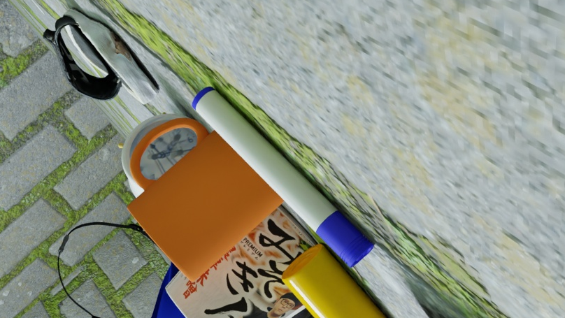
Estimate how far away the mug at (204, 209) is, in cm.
49.9
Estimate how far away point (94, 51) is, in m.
0.692
